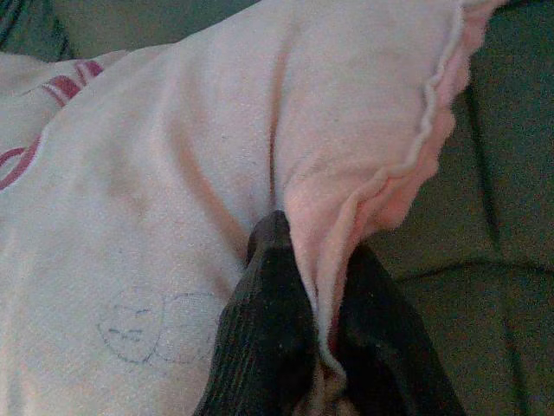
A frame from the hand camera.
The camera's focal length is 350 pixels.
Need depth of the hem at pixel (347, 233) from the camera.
6.6 cm

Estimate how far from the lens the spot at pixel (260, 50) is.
12.7 cm

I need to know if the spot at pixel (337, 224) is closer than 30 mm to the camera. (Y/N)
N

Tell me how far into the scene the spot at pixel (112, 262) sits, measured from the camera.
9.7 cm

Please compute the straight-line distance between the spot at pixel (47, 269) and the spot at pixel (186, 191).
4.7 cm

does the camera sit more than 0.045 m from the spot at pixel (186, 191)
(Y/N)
Y

